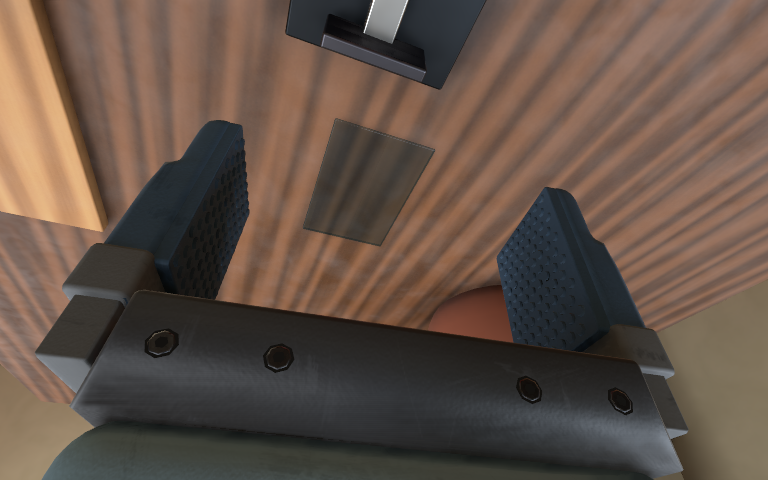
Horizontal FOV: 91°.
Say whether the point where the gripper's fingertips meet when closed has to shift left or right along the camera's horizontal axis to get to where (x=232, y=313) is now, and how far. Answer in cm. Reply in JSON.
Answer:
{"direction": "left", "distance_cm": 2.7}

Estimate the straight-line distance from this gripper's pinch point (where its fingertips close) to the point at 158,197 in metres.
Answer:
0.069

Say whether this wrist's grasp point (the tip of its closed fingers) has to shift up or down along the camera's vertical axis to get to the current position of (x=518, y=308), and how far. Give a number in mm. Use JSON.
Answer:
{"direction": "down", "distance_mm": 36}

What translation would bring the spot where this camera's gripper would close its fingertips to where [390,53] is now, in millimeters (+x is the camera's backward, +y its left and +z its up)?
(-114, -3, 107)

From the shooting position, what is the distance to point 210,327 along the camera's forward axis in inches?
2.43

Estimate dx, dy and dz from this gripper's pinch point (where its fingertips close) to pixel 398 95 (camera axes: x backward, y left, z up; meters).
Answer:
(-0.195, -0.011, 0.110)

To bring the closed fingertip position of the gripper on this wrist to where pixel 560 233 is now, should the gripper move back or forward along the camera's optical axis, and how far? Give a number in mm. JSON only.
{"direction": "back", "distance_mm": 21}

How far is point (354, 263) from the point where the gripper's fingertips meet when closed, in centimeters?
38.9

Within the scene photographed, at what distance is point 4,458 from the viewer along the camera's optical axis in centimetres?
279.6

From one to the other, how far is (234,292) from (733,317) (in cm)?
229.7

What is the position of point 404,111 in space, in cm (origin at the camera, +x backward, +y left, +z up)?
(-33.8, -1.8, 11.4)

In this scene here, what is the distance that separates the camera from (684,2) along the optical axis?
270 millimetres

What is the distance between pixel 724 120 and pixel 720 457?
2181 millimetres

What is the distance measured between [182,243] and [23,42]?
332 mm

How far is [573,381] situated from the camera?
0.069 metres

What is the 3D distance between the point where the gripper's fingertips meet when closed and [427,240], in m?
0.350

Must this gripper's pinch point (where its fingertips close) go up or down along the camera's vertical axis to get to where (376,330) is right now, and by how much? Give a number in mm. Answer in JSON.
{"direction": "down", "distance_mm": 30}

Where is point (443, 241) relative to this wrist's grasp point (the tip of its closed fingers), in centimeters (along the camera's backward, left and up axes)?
(-34.7, -7.3, -1.5)

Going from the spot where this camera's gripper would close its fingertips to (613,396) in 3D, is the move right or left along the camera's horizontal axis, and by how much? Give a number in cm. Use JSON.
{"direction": "right", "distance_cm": 4.0}

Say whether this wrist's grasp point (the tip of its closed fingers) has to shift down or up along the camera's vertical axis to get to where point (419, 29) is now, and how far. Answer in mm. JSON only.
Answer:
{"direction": "up", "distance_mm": 130}
